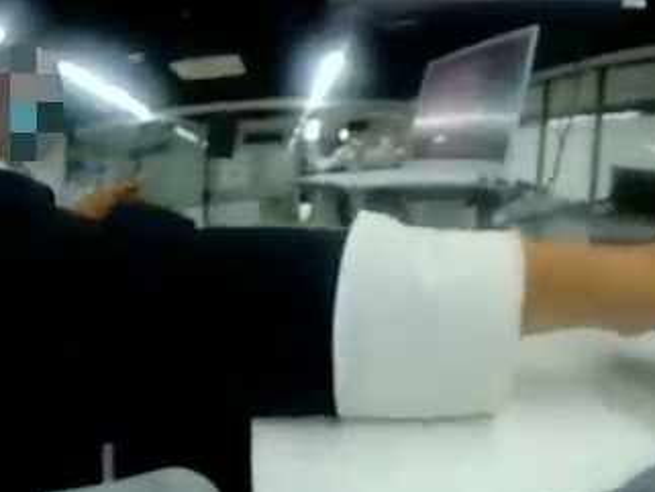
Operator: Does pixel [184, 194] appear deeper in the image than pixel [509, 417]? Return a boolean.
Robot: True
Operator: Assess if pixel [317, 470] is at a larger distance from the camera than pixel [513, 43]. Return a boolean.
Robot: False
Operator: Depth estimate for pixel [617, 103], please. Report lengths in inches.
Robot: 136.3
